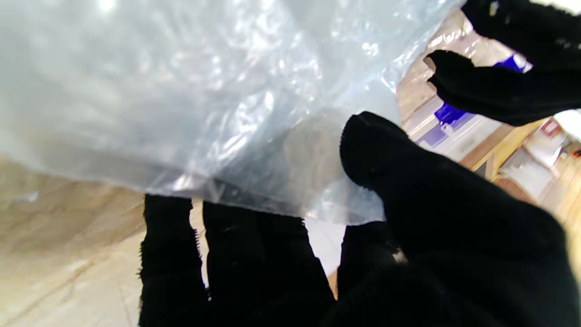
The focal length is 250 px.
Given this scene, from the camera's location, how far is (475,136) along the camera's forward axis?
747mm

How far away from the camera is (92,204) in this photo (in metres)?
0.121

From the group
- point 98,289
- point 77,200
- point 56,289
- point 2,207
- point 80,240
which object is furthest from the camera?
point 98,289

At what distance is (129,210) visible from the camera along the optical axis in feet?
0.468

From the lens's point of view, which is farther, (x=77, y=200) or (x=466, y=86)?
(x=466, y=86)

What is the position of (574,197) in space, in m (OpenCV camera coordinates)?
(0.770, 0.093, 0.654)

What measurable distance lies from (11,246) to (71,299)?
107 mm

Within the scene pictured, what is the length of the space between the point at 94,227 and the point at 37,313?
10.6cm

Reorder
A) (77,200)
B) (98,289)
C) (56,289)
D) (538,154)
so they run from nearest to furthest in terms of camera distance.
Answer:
(77,200) → (56,289) → (98,289) → (538,154)

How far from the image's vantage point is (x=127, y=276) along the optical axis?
210mm

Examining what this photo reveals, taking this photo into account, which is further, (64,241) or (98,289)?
(98,289)

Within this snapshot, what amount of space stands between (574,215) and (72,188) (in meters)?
0.980

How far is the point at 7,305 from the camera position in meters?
0.143

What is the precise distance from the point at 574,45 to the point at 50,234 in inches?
11.00

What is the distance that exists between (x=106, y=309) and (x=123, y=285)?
0.054 metres

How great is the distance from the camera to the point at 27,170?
89 mm

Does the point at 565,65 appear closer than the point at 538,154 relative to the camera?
Yes

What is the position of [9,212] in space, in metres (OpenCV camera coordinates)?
(-0.113, 0.020, 0.097)

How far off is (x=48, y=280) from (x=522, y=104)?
0.299 m

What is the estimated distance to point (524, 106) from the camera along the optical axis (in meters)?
0.138

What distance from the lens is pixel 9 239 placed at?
0.108 metres

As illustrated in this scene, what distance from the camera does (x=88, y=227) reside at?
0.436ft

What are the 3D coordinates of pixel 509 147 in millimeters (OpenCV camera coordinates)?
(682, -47, 760)
